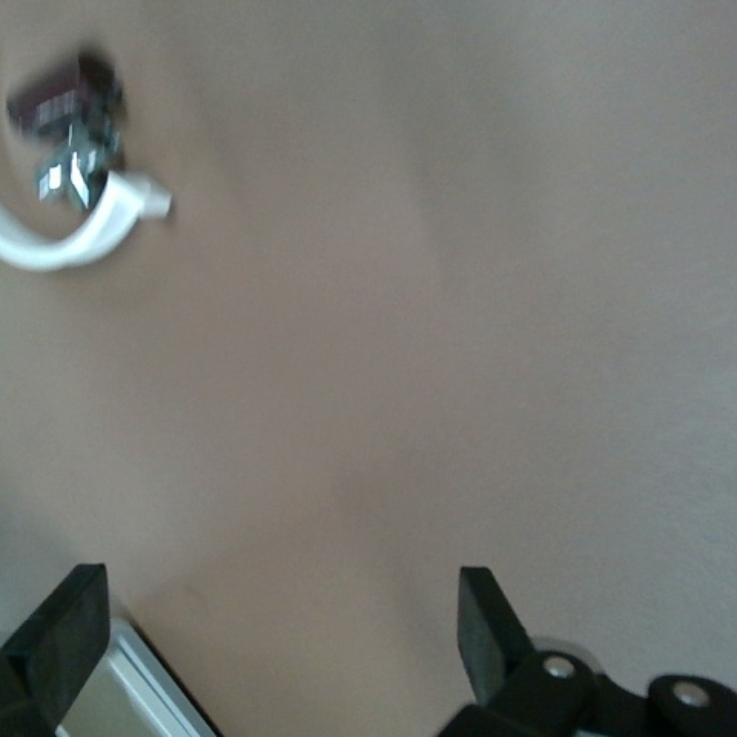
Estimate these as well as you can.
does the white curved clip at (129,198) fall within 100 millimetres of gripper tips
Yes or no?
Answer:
No.
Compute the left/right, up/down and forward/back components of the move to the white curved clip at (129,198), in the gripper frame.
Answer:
Left by 93 millimetres, up by 143 millimetres, forward by 167 millimetres.
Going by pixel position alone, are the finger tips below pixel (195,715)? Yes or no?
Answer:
No.
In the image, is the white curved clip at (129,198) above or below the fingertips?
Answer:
Above.
